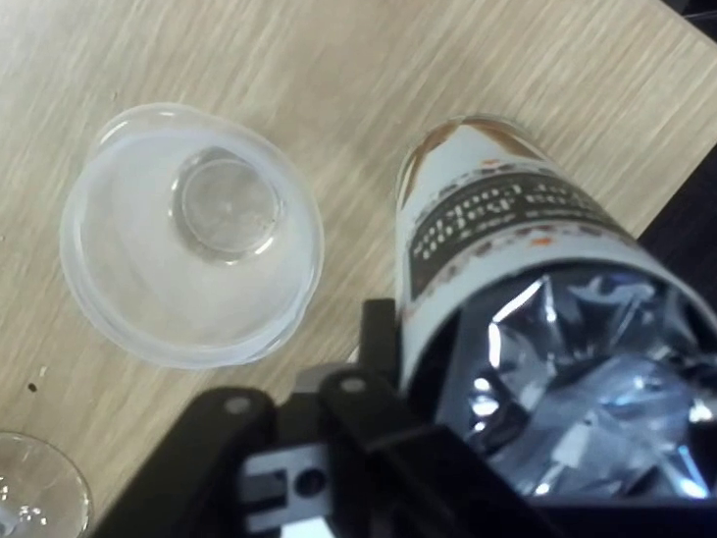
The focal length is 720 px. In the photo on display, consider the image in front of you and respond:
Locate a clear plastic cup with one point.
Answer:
[171,289]

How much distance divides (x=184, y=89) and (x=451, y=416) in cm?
23.2

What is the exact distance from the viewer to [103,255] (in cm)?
28.7

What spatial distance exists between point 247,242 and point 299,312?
0.204 ft

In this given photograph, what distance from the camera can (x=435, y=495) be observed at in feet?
0.289

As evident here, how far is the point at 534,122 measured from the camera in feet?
1.009

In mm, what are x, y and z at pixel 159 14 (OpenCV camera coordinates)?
(-84, -107, 307)

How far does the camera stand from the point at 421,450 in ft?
0.318

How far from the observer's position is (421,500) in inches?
3.49

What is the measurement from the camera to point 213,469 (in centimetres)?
10.0

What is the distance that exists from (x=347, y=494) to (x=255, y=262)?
220 millimetres

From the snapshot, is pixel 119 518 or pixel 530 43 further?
pixel 530 43

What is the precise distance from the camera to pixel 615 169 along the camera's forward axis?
0.311 meters

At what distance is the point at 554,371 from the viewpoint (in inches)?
5.21

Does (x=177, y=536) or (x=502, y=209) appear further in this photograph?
(x=502, y=209)

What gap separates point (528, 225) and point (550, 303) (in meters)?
0.023

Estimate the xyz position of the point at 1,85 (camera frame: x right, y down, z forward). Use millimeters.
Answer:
(-155, -80, 323)
